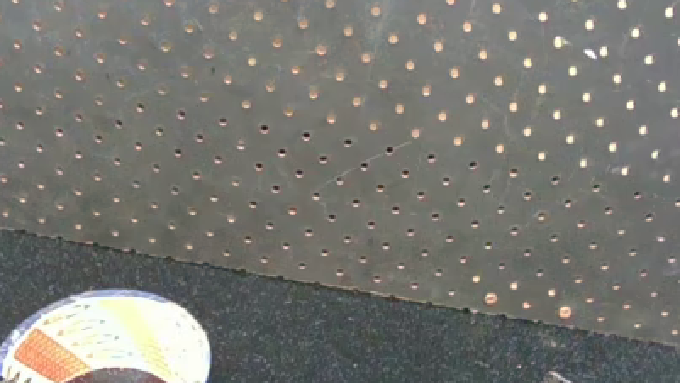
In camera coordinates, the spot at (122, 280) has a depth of 344 millimeters.
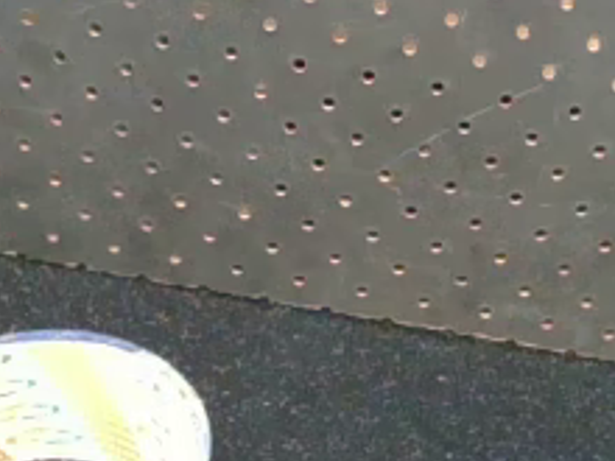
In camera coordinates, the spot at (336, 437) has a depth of 324 millimeters.
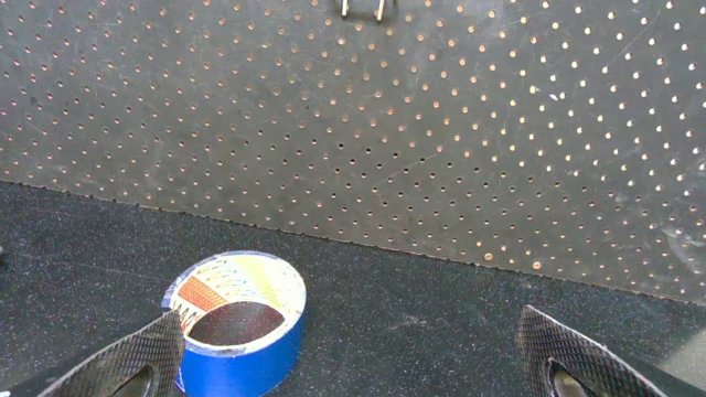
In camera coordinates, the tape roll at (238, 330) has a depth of 272 millimeters.
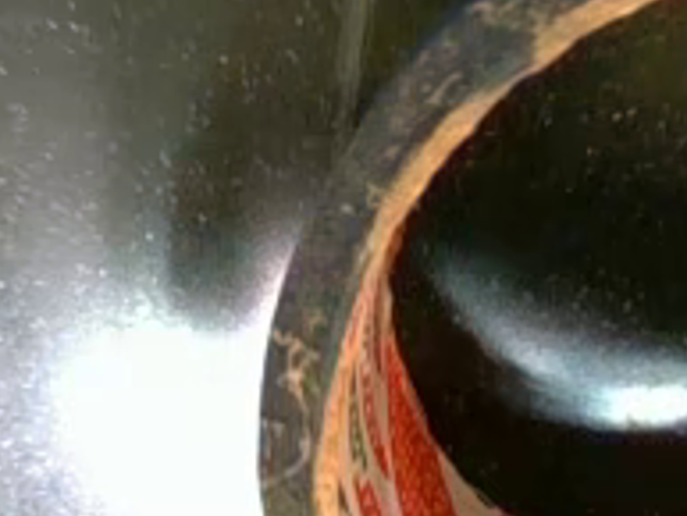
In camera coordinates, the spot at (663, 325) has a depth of 142 millimeters.
